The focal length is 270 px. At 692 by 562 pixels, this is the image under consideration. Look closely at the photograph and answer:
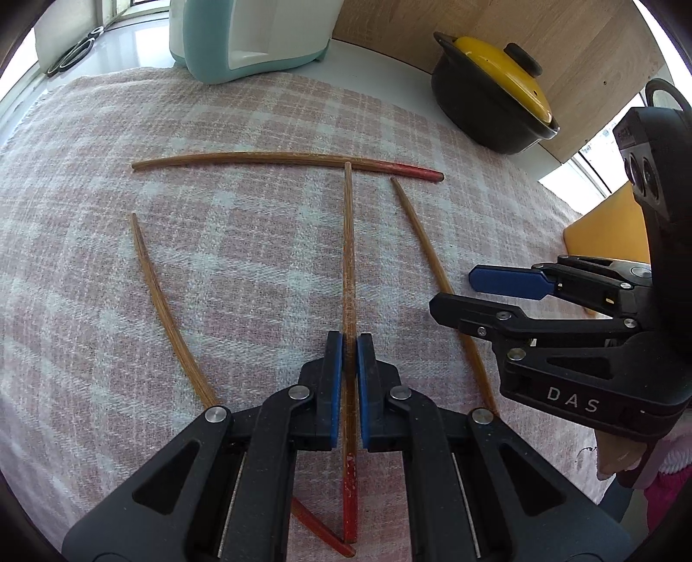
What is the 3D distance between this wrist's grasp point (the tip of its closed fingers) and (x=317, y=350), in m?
0.016

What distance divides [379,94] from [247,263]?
8.31 inches

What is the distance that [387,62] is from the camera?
0.261 meters

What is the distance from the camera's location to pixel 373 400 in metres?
0.077

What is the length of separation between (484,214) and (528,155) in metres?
0.232

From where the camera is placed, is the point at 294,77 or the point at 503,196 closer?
the point at 294,77

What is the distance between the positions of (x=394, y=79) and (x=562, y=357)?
1.015 feet

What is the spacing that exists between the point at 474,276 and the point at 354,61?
26.9 cm

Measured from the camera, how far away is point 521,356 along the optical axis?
0.246ft

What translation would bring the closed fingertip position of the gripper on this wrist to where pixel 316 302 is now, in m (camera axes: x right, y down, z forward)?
(-0.015, -0.020, 0.000)

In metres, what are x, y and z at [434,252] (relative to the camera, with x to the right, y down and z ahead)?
(0.055, -0.013, 0.162)

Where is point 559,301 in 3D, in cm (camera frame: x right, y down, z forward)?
(21.8, 2.9, 20.8)

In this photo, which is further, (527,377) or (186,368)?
(186,368)

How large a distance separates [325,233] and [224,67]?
141 mm

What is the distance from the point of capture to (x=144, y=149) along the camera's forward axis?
0.123 meters

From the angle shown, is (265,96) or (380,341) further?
(265,96)

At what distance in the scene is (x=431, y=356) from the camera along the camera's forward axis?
14.2cm

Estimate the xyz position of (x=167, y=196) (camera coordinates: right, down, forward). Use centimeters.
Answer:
(-10.0, -4.3, 12.1)

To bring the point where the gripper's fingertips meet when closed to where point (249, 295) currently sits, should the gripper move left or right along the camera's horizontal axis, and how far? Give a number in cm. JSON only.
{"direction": "left", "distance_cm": 4.6}

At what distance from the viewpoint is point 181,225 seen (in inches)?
4.70

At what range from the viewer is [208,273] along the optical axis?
0.117 meters

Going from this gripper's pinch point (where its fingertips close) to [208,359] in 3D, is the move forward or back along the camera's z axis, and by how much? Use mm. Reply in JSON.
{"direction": "back", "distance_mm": 26}

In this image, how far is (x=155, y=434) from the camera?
82mm

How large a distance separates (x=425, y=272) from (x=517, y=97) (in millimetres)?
206

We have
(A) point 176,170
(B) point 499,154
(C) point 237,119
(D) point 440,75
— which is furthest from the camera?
(B) point 499,154

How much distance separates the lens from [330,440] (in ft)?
0.214

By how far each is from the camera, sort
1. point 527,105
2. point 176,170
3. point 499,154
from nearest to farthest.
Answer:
point 176,170, point 527,105, point 499,154
